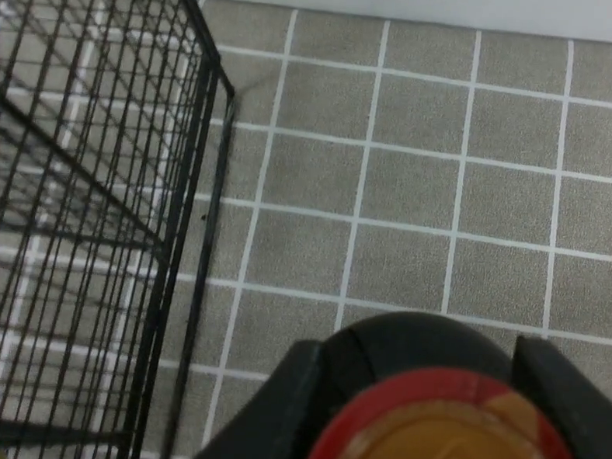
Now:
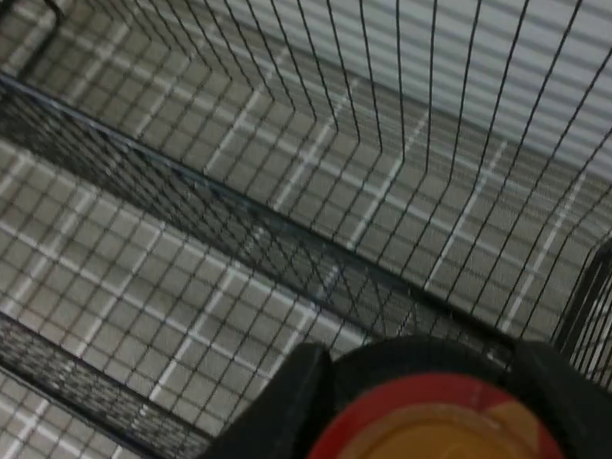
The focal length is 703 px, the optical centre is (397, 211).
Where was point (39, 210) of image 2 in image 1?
out of view
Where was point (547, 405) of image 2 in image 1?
on the gripper
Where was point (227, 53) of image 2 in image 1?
out of view
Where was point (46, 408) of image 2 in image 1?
out of view
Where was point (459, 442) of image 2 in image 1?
moved
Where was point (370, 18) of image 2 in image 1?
out of view
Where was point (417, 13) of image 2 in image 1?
out of view
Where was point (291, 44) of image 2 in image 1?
out of view
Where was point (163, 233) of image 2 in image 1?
out of view
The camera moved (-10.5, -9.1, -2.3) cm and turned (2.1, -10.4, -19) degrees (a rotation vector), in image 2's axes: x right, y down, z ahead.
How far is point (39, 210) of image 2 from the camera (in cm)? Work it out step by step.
Match in image 1: out of view, so can't triangulate
Depth ≈ 41.4 cm
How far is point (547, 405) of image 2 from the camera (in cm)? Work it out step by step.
Match in image 1: it moves with the camera, so can't triangulate
Depth ≈ 9.3 cm
